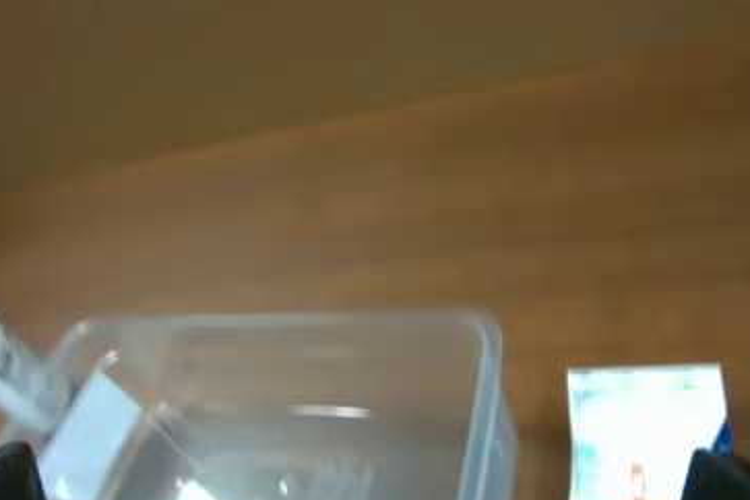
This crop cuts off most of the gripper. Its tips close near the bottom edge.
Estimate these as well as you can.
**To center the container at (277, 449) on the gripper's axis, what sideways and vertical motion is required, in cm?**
Left 7.3 cm; down 26.0 cm

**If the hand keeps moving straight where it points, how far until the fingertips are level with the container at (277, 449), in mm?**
289 mm

